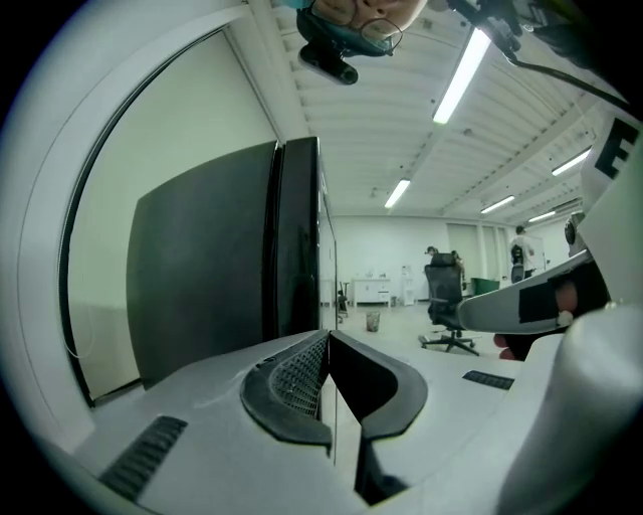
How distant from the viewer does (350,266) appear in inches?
169.61

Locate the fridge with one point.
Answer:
(206,283)

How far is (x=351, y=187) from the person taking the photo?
11.495 ft

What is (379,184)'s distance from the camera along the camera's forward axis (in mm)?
3386

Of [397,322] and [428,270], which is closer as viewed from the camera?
[428,270]

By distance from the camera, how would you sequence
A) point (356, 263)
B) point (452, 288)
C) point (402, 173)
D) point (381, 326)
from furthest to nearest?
point (356, 263), point (402, 173), point (381, 326), point (452, 288)

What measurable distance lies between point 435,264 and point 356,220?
10.452ft

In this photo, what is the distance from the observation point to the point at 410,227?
436.9 centimetres

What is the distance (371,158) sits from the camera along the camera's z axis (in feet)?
8.216

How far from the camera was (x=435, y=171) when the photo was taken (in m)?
2.714

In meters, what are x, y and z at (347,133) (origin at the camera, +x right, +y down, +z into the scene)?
(0.354, -1.891, 1.941)

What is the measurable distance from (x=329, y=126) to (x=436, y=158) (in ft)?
7.350

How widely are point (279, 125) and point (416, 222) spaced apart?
4.573m

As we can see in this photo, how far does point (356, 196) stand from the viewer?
155.67 inches

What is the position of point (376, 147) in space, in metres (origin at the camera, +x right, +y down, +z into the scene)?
(0.904, -1.892, 2.223)

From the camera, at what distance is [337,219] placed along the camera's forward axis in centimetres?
462.8

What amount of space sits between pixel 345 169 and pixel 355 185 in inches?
26.66

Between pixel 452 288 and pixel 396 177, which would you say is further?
pixel 396 177
